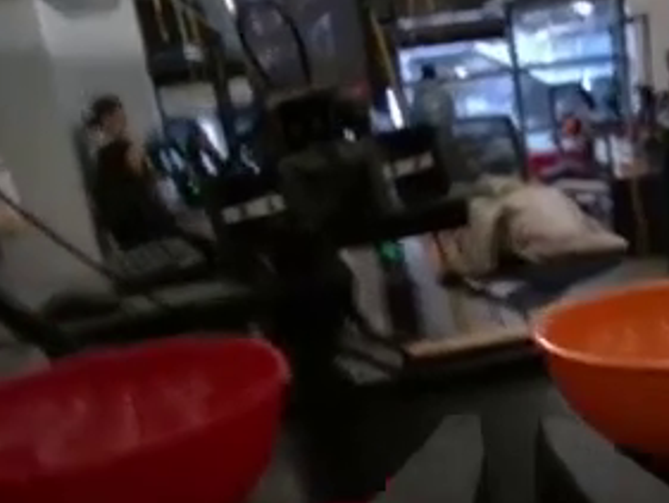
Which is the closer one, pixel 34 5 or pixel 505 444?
pixel 505 444

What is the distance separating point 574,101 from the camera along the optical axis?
17.592ft

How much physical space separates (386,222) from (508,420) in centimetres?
19.4

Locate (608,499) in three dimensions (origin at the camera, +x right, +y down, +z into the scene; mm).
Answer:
(27, 25, 73)

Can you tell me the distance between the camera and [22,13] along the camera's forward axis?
5.029 meters

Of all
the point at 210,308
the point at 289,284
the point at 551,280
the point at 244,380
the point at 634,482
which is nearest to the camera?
the point at 634,482

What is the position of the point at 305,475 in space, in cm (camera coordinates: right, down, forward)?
(-2.1, 17.5, 59.8)

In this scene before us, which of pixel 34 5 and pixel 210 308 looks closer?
pixel 210 308

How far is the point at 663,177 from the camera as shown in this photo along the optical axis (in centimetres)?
359.8

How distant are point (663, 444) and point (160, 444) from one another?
318 mm

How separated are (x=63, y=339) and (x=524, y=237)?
6.983 ft

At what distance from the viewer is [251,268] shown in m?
0.732

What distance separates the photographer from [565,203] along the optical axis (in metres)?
2.844

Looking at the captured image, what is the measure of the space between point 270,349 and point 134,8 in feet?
16.749

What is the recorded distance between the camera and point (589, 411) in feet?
1.666

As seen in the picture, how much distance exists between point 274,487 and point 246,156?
26.1 centimetres

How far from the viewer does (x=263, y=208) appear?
0.603 metres

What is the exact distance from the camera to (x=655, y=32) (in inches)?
210.55

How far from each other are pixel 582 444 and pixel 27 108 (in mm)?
5366

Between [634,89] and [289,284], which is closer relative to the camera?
[289,284]

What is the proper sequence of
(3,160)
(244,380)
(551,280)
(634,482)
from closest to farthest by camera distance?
(634,482)
(244,380)
(551,280)
(3,160)

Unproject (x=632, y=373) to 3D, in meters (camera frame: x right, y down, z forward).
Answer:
(0.185, 0.075, 0.458)

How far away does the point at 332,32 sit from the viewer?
1171 mm
